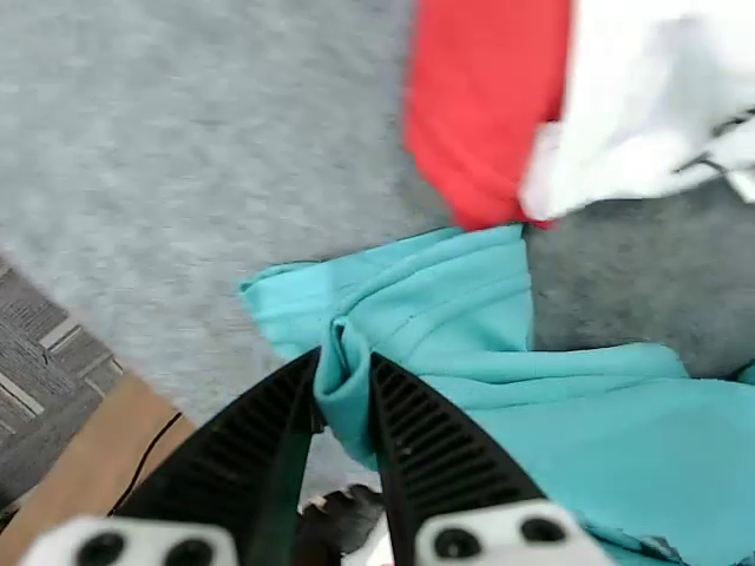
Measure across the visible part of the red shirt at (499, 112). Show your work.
Physical size ≈ 5.1 cm
Edge pixels: (405, 102), (555, 118)
Size in pixels = √((555 − 405)² + (118 − 102)²) = 151 px
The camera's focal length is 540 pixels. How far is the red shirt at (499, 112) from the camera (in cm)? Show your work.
Depth = focal length × physical size / size in pixels = 540 × 5.1 / 151 = 18.2 cm
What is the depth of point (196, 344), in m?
0.242
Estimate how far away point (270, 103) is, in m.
0.195
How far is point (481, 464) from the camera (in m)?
0.090
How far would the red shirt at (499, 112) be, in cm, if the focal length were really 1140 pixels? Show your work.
Depth = focal length × physical size / size in pixels = 1140 × 5.1 / 151 = 38.5 cm
